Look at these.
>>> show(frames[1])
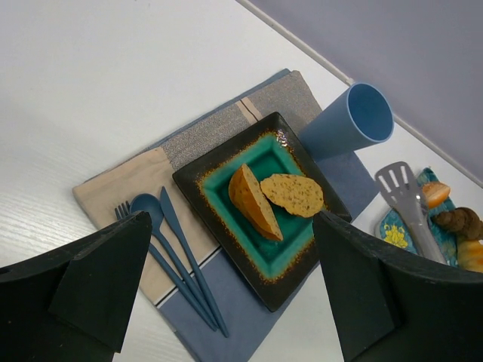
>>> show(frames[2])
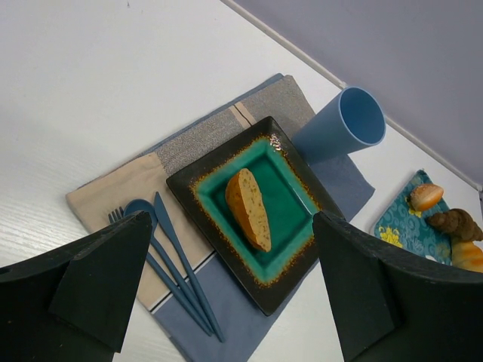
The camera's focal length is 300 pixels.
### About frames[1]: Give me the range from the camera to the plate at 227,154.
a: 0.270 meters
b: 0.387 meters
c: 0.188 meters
b

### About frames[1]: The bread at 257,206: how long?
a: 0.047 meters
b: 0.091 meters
b

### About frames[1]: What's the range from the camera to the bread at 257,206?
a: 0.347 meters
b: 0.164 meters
a

